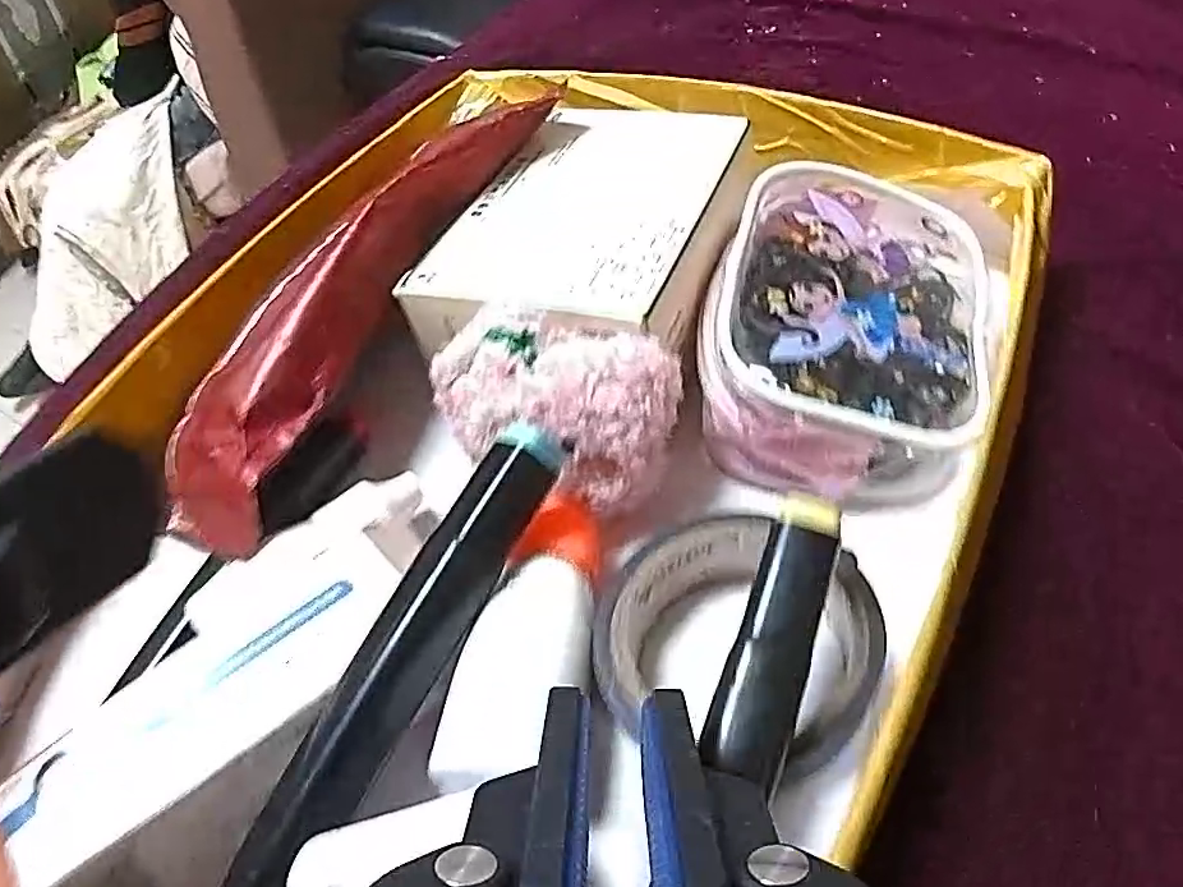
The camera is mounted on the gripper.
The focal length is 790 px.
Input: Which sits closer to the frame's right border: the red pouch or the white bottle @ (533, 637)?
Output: the white bottle
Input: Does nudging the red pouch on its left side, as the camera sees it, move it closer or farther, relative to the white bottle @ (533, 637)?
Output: closer
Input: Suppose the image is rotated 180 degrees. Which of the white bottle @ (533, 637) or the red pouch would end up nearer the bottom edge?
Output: the red pouch
